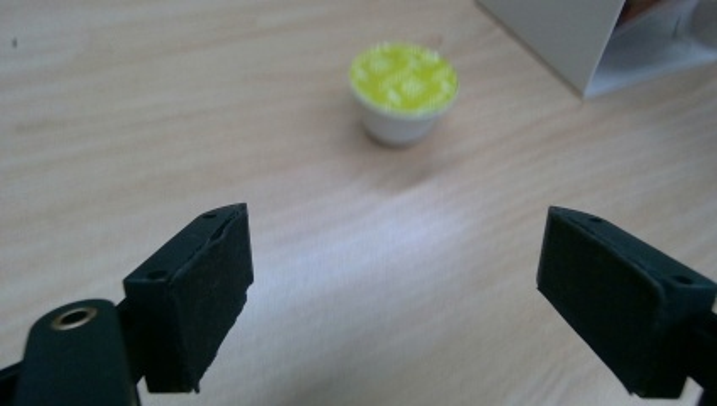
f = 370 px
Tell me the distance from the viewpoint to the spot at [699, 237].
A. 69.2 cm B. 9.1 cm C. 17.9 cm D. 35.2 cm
C. 17.9 cm
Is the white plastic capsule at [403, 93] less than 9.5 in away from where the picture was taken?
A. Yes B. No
A. Yes
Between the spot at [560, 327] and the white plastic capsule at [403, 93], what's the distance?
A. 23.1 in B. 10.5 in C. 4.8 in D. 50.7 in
C. 4.8 in
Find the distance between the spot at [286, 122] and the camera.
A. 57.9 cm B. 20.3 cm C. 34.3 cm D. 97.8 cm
B. 20.3 cm
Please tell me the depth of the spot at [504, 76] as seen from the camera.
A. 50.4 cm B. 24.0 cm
B. 24.0 cm
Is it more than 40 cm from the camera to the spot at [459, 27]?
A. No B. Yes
A. No
